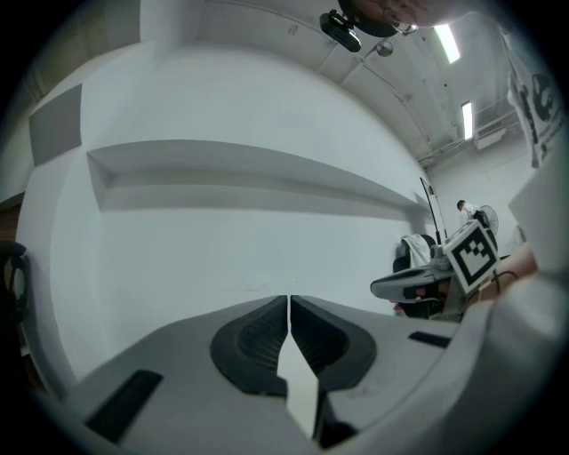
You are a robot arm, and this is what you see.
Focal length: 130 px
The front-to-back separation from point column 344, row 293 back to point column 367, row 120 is 15.5 inches.
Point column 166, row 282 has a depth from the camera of 12.6 inches.
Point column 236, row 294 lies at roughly 15.9 inches from the camera.
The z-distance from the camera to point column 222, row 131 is 13.4 inches.
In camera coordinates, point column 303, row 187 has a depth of 25.0 inches.
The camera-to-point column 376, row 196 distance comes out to 35.0 inches.
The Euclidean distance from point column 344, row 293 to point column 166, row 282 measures 28.6 inches.
